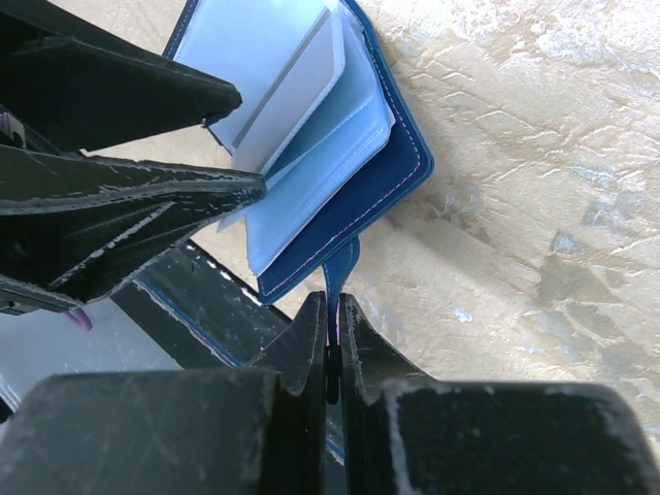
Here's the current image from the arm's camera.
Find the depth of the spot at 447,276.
18.2 centimetres
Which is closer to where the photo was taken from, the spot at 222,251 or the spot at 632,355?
The spot at 632,355
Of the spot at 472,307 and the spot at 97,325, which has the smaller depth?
The spot at 472,307
